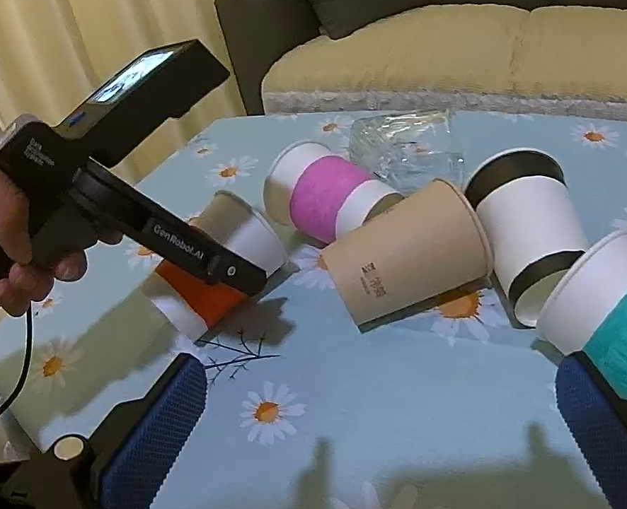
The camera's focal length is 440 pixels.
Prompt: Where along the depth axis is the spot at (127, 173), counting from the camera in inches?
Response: 39in

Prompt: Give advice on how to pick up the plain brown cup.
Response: Grip it gently around its sides so that its thin wall isn't crushed.

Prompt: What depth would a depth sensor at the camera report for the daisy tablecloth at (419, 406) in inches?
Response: 8in

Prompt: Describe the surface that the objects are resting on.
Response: They are on a table covered with a light blue cloth printed with white daisies.

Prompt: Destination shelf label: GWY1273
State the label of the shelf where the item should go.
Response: GWY1273

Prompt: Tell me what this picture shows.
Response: Several paper cups with different coloured bands, a plain brown cup and a clear one lie on a flowery tablecloth, while a hand holds a black gripper device over them in front of a sofa.

